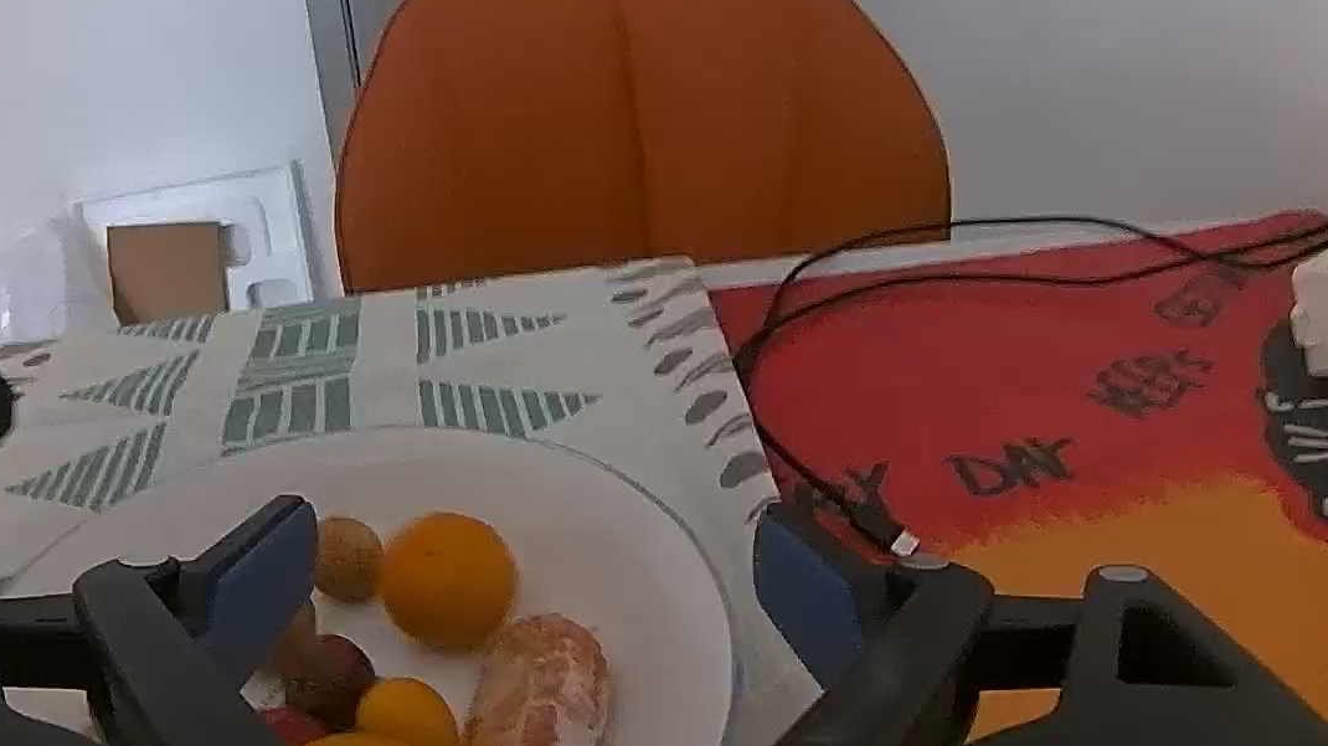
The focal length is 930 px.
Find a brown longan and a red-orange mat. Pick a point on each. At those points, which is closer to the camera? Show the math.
Brown longan: at (346, 556), depth ~ 26.0 cm
Red-orange mat: at (1126, 417), depth ~ 31.5 cm
Depths: 26.0 < 31.5
Answer: brown longan
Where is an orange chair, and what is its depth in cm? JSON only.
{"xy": [642, 119], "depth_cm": 74.5}
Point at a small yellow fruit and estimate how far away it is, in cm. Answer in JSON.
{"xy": [408, 715], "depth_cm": 19.7}
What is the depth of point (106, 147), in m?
1.627
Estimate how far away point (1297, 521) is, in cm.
23.7
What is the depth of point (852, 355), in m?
0.396
